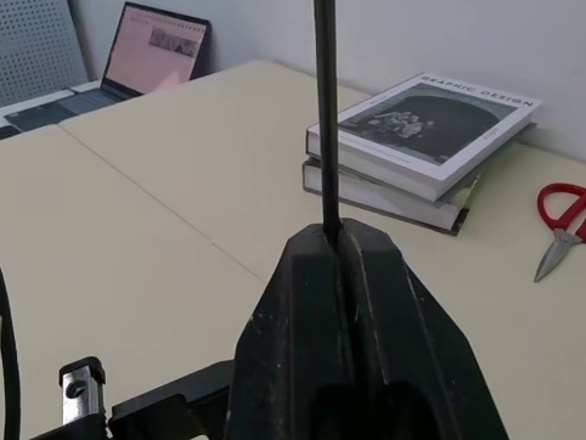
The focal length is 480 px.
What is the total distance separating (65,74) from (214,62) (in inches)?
28.10

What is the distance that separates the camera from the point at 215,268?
416mm

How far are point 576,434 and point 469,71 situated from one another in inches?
17.43

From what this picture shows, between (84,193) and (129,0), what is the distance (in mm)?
806

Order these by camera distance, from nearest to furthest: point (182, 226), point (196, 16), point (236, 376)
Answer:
1. point (236, 376)
2. point (182, 226)
3. point (196, 16)

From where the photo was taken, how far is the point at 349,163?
0.47m

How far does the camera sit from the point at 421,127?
1.600ft

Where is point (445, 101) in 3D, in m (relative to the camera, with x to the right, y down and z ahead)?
(0.175, -0.136, 0.543)

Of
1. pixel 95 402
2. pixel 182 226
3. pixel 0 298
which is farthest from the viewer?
pixel 182 226

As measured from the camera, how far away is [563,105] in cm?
53.4

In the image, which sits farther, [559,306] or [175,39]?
[175,39]

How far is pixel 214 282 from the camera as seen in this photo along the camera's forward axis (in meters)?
0.40

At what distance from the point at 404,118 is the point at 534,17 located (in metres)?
0.18

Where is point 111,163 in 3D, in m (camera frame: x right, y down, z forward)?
(-0.220, -0.069, 0.571)

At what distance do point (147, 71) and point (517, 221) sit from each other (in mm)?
876

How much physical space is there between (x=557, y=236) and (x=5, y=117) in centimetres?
110.0

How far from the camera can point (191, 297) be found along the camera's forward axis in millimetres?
389

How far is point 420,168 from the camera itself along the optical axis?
0.42 metres

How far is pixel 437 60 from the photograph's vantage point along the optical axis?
24.49 inches

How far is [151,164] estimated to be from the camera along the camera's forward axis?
56.6cm

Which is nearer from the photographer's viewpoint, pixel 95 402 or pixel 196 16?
pixel 95 402

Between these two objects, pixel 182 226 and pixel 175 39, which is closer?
pixel 182 226

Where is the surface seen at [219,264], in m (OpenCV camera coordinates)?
(-0.064, 0.039, 0.420)
